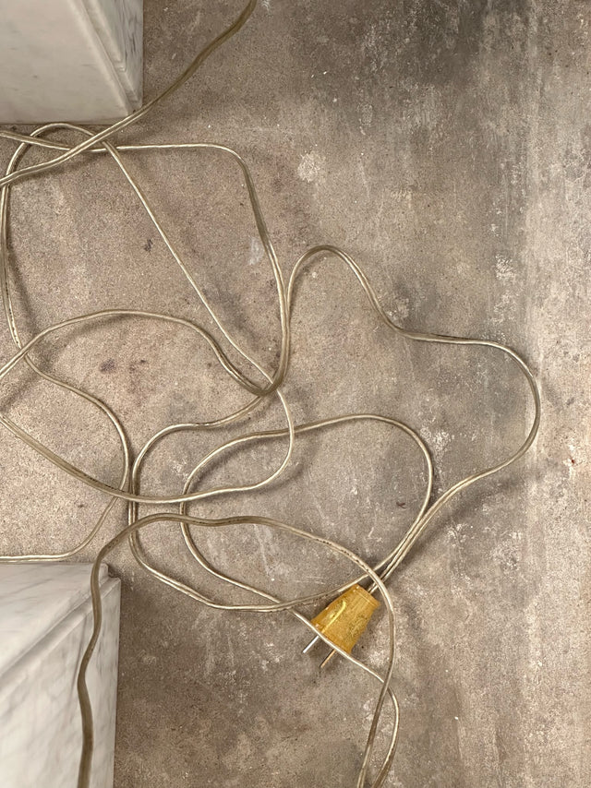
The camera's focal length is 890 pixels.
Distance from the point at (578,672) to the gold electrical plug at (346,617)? 149 mm
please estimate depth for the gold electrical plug 507 mm
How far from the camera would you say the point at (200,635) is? 533 mm
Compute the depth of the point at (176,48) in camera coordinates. 541 mm
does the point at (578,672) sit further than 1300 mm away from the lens no
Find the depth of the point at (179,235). 538 mm
